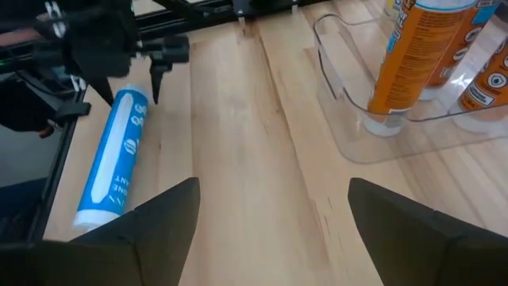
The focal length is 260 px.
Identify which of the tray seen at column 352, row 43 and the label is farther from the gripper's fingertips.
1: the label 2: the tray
2
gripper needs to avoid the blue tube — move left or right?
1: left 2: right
2
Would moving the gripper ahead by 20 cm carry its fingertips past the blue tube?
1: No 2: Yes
2
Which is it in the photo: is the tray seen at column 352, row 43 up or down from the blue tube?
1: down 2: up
2
